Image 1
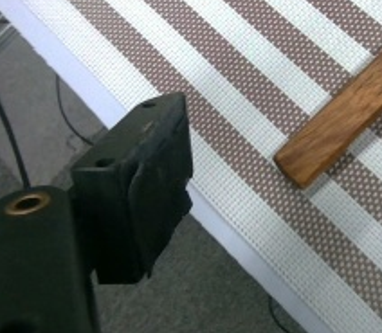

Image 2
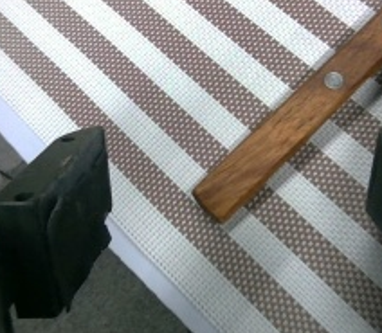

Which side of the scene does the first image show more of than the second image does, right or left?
Left
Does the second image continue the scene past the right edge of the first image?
Yes
